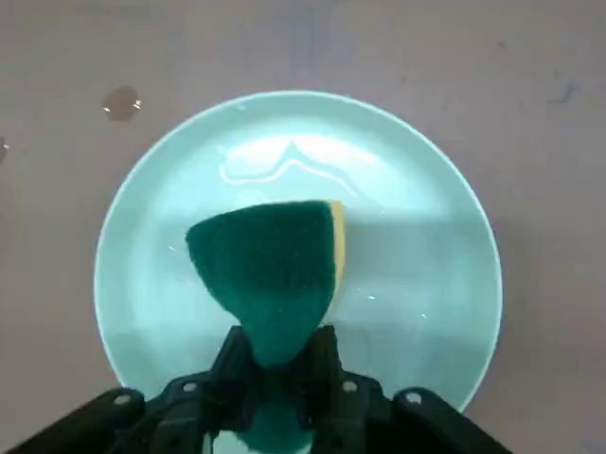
### Tell me how far it is between the IKEA plate at (407, 294) and point (267, 139). A rough figure will do.
Around 10 centimetres

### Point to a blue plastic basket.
Not in frame

### What's the as-the-crow-flies distance from point (410, 351) to point (474, 109)? A rough figure will do.
Around 12 centimetres

